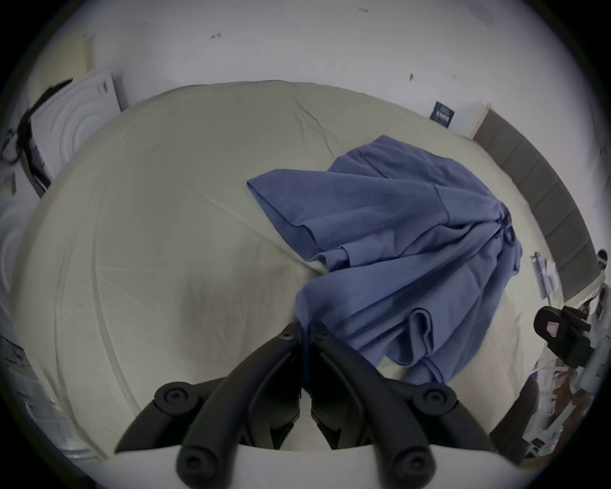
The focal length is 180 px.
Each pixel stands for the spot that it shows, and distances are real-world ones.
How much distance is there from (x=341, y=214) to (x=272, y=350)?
125mm

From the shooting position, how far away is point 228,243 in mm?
137

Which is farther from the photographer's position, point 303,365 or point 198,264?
point 198,264

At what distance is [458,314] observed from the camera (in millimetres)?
122

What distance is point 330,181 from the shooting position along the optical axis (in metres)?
0.173

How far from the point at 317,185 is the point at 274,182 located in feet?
0.138

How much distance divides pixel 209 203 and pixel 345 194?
0.130 meters

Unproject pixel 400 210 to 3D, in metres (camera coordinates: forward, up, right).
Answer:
(0.166, 0.036, 0.096)

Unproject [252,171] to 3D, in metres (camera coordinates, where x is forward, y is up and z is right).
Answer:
(0.181, 0.081, -0.058)

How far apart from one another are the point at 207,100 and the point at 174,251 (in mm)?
409

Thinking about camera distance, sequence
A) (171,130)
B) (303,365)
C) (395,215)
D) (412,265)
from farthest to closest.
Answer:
(171,130) → (395,215) → (412,265) → (303,365)

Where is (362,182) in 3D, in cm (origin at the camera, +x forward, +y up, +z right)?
(17.3, 6.5, 5.8)

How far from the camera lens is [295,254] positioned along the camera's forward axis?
14.4 centimetres

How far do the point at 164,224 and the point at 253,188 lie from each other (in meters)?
0.094

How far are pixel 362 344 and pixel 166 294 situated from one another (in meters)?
0.149

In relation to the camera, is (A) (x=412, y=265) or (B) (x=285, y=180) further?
(B) (x=285, y=180)

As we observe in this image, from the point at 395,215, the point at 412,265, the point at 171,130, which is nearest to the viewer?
the point at 412,265

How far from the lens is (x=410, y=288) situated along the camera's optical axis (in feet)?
0.442

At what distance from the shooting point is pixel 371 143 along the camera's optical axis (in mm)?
250

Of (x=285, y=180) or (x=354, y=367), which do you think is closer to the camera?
(x=354, y=367)

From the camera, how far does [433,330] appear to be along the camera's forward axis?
0.109m

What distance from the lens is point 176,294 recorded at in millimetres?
110

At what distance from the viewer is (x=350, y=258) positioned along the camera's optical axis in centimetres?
13.7
